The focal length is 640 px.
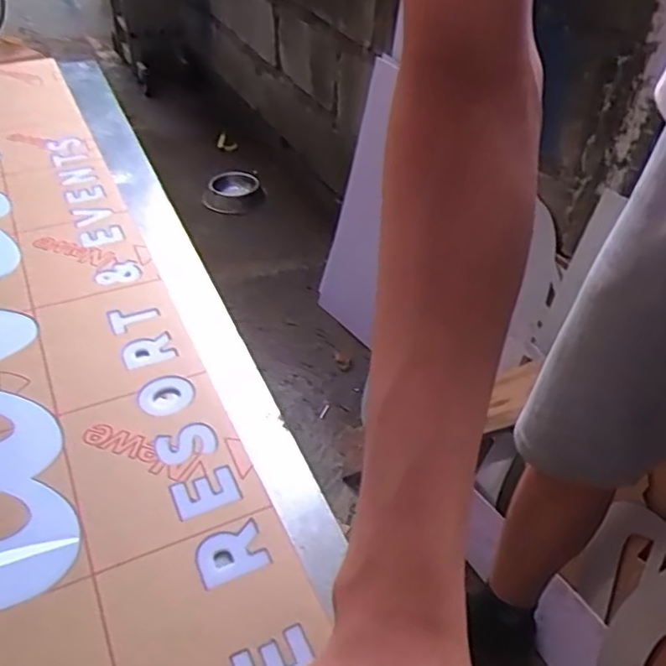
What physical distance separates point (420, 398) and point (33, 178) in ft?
1.297

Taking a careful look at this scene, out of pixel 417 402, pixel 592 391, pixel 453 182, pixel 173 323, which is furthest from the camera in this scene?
pixel 592 391

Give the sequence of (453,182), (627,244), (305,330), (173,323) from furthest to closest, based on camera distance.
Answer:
(305,330)
(627,244)
(173,323)
(453,182)

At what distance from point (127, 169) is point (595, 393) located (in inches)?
18.72

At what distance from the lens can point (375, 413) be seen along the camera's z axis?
253mm

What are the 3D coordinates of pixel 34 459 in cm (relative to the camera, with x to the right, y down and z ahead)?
(-15.3, 6.5, 32.8)

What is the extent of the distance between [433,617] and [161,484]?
0.152 metres

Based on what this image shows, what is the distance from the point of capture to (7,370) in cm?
35.6

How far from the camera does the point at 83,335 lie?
384 mm

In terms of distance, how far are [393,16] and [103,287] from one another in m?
1.169

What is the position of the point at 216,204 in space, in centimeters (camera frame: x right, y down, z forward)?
(-36.1, -40.0, 198.5)

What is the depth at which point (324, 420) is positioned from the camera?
53.60 inches

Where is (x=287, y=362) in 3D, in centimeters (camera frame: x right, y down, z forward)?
(-10.5, 6.8, 146.6)

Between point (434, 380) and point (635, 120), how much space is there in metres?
0.789

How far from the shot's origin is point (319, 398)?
1.409 m

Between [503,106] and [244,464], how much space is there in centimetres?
20.5

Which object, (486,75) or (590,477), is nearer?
(486,75)

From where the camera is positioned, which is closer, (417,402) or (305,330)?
(417,402)

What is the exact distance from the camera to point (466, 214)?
0.866 feet

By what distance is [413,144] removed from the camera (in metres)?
0.280

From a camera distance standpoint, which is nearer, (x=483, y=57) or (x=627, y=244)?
(x=483, y=57)

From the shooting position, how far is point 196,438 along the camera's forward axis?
1.067 feet

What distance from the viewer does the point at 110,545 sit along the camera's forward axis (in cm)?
28.0
